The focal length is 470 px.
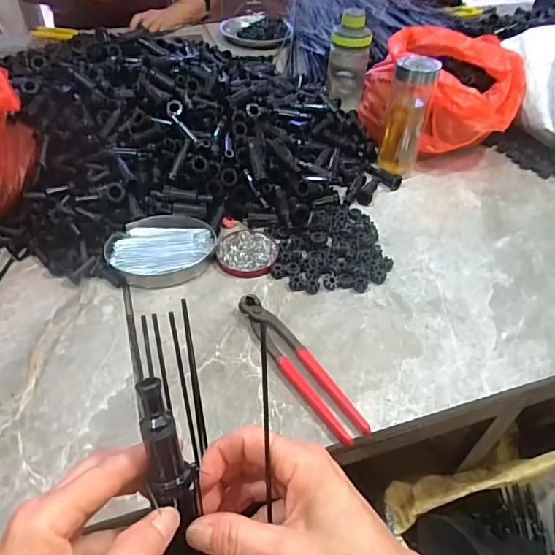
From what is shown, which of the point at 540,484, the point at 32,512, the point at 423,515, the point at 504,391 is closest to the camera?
the point at 32,512

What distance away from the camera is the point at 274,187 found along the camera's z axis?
65.9 centimetres

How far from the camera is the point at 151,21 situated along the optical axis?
1.154 metres

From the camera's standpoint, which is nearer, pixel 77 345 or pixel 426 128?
pixel 77 345

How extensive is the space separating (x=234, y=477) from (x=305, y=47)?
3.409 ft

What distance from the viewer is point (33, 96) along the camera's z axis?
69.3cm

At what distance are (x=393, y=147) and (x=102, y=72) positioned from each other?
47.6cm

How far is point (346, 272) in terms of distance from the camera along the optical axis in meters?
0.589

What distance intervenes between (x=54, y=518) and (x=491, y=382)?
42.9 cm

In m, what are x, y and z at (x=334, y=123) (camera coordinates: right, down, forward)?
(0.094, -0.256, 0.781)

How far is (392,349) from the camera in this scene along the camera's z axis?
0.524 metres

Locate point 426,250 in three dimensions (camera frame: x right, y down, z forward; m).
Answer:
(0.203, -0.037, 0.641)

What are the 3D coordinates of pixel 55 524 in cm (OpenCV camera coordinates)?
(-10.7, 11.9, 22.6)

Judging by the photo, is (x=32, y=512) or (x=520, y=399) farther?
(x=520, y=399)

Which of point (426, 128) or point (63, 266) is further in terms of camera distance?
point (426, 128)

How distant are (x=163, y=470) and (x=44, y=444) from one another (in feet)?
0.755

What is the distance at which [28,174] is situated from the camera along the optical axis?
643 mm

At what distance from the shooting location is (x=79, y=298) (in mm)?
557

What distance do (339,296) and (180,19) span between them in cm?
97.5

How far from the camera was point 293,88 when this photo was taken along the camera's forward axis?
855 millimetres

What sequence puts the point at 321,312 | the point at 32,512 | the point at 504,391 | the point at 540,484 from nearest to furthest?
1. the point at 32,512
2. the point at 504,391
3. the point at 321,312
4. the point at 540,484

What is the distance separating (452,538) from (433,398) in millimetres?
245

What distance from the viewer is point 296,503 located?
0.258 meters
